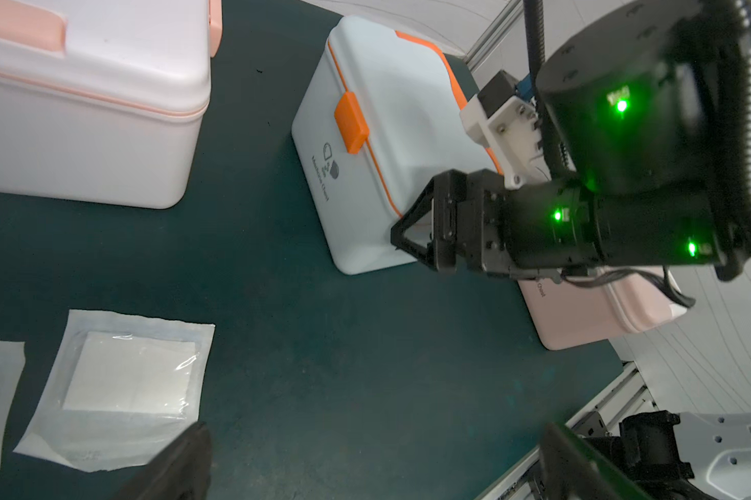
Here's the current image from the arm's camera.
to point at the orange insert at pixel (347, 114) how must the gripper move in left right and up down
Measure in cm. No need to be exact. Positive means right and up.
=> -2, +5
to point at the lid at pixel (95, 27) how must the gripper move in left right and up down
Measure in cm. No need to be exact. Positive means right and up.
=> -15, +11
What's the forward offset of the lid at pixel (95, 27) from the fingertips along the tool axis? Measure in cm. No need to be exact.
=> 15
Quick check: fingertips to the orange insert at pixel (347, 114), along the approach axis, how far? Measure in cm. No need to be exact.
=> 27
